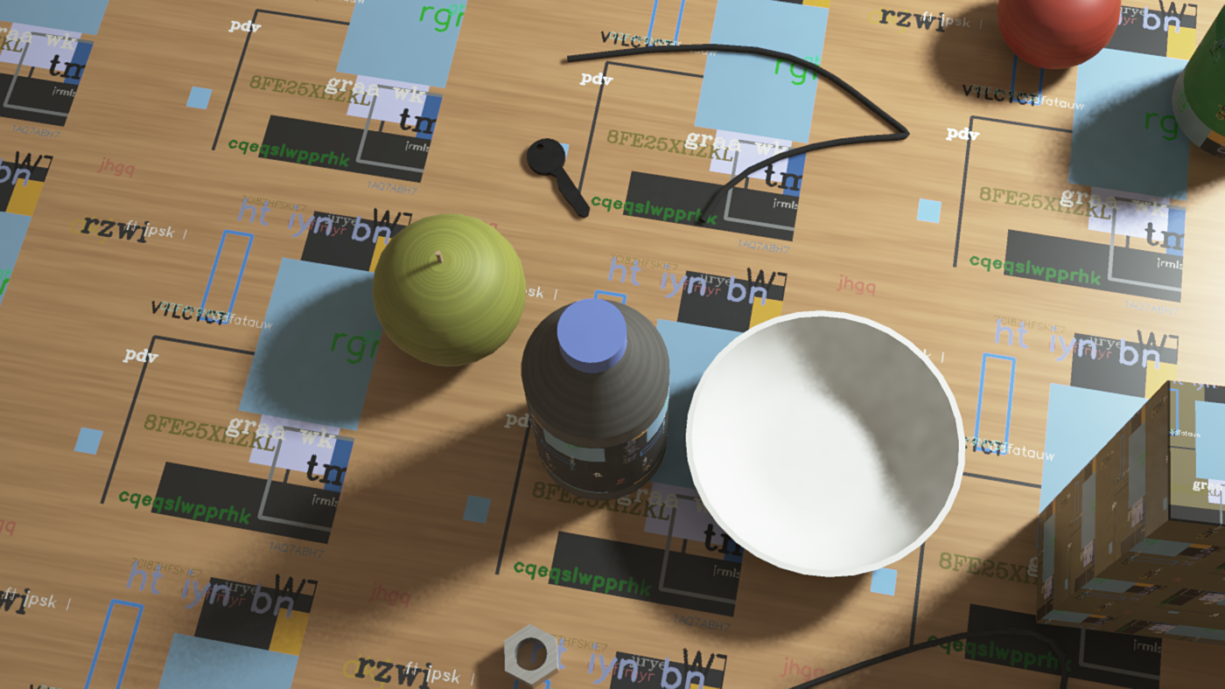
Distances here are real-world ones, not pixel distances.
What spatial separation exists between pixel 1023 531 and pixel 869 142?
0.235 m

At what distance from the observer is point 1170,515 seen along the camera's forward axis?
0.565 m

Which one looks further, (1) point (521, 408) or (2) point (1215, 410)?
(1) point (521, 408)

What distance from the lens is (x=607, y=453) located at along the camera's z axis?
70.7 centimetres

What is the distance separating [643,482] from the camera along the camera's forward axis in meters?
0.781

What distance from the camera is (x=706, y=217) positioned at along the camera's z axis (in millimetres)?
838

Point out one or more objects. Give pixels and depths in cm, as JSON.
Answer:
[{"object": "key", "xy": [553, 167], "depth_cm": 85.1}]

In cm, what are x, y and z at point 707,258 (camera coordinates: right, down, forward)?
(5.2, -4.8, 83.3)

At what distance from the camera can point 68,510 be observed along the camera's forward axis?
0.789 metres

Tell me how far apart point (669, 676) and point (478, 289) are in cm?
21.5

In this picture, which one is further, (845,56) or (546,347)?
(845,56)

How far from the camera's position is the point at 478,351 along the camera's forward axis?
0.772 meters

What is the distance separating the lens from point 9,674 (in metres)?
0.759

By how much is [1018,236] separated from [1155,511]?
0.282 metres

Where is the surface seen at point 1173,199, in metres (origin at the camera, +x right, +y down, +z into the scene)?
(0.312, -0.080, 0.839)

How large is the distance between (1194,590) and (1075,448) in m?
0.143

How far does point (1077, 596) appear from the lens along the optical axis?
0.694m
